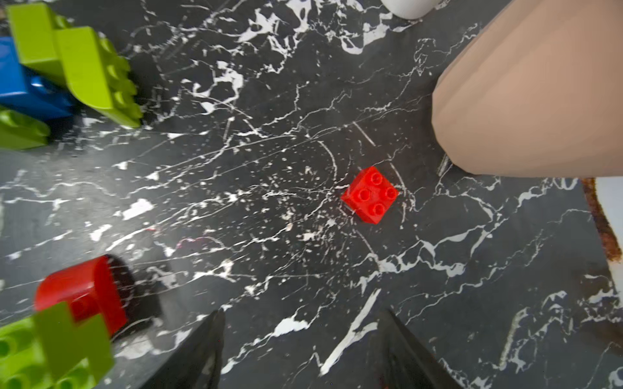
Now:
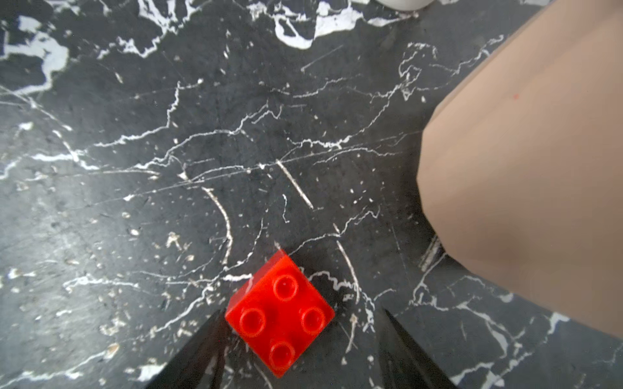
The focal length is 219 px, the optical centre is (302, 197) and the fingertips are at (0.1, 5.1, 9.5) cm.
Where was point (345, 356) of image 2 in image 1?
[402, 224]
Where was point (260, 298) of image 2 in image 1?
[366, 184]
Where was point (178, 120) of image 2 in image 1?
[300, 106]
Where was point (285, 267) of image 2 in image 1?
[373, 171]
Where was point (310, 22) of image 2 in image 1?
[360, 37]
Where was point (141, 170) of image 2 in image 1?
[287, 135]
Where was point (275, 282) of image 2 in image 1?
[371, 176]
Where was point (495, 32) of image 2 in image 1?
[472, 22]
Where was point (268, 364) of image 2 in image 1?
[373, 215]
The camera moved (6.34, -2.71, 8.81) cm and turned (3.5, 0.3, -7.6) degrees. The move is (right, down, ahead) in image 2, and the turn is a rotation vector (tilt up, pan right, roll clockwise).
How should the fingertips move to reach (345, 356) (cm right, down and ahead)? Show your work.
In image 1: (402, 224)
Lens distortion: small
Corrected for the turn = (402, 224) rotated by (-3.5, -0.3, 7.6) degrees = (396, 251)
Parallax in y = 251 - 356 = -105 px
Pixels from centre = 251 - 197 = 54 px
Depth = (focal length * move down - pixels from centre * move ahead) / parallax = (219 * (-2.71) - 54 * 8.81) / (-105) = (-593.49 - 475.74) / (-105) = -1069.23 / (-105) = 10.2 cm
Right of the camera ≈ 2.0 cm
Down from the camera ≈ 6.9 cm
Offset = (right, down, depth) - fingertips = (2.0, 6.9, 10.2) - (0.1, 5.1, 9.5) = (1.9, 1.8, 0.7) cm
Would closing now pinch that exact spot? no
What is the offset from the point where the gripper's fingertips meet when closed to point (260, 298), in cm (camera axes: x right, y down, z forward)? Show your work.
In image 1: (366, 184)
Lens distortion: small
Corrected for the turn = (366, 184) rotated by (-3.5, -0.3, 7.6) degrees = (365, 206)
Parallax in x = 365 - 260 = 105 px
Pixels from centre = 365 - 302 = 63 px
Depth = (focal length * move right - pixels from centre * move ahead) / parallax = (219 * 6.34 - 63 * 8.81) / 105 = (1388.46 - 555.03) / 105 = 833.43 / 105 = 7.9 cm
Right of the camera ≈ -1.5 cm
Down from the camera ≈ 3.4 cm
Offset = (right, down, depth) - fingertips = (-1.5, 3.4, 7.9) - (0.1, 5.1, 9.5) = (-1.6, -1.7, -1.6) cm
Would closing now pinch that exact spot? no
